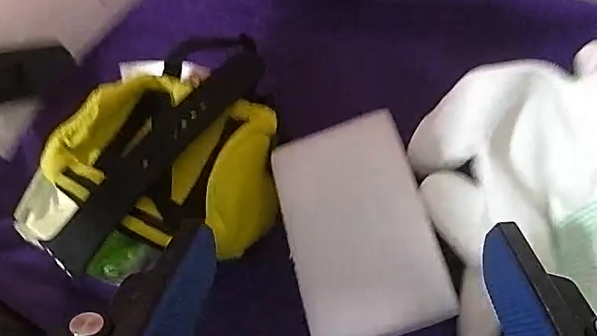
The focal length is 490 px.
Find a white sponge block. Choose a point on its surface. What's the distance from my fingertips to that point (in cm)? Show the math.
Where the fingertips would meet: pixel (353, 237), depth ≈ 12.9 cm
White sponge block: pixel (372, 273), depth ≈ 15.6 cm
Ahead = object depth - fingertip depth = 15.6 - 12.9 = 2.7 cm
Right of the fingertips ≈ 0.6 cm
Down from the fingertips ≈ 2.1 cm
Straight-line distance = √(ahead² + right² + down²) = √(2.7² + 0.6² + 2.1²) = 3.5 cm
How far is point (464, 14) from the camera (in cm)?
22.2
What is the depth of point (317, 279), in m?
0.159
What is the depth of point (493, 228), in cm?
10.9
